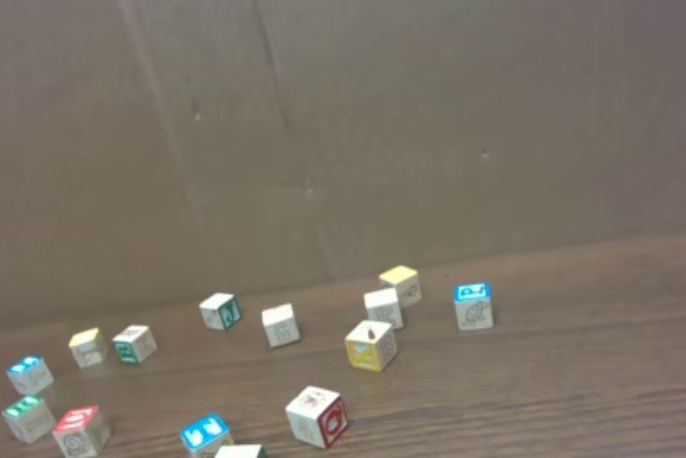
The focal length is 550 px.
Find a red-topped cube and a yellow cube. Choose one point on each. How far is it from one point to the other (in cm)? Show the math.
Red-topped cube: pixel (79, 431), depth ≈ 44.4 cm
Yellow cube: pixel (369, 344), depth ≈ 44.9 cm
Gap in the image plane ≈ 24.7 cm
Depth gap = 44.9 − 44.4 = 0.5 cm
Straight-line distance = √(gap in the image plane² + depth gap²) = √(24.7² + 0.5²) = 24.7 cm
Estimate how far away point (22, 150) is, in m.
0.688
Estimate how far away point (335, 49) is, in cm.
54.1
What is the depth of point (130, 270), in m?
0.735
